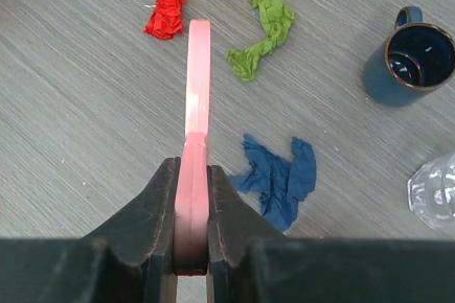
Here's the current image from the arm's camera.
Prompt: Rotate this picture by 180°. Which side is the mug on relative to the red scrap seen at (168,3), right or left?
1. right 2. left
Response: 2. left

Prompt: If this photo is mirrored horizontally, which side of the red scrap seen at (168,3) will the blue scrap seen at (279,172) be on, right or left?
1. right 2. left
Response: 2. left

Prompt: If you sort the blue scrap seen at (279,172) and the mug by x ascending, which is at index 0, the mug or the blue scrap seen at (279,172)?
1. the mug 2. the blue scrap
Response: 2. the blue scrap

